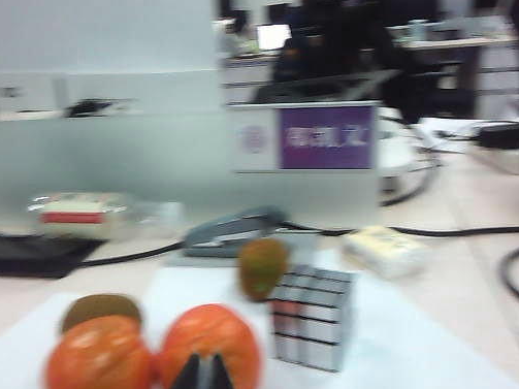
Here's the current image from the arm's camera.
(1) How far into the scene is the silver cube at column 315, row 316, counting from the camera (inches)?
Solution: The silver cube at column 315, row 316 lies at roughly 14.3 inches from the camera.
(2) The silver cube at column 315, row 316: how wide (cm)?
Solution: The breadth of the silver cube at column 315, row 316 is about 7.3 centimetres.
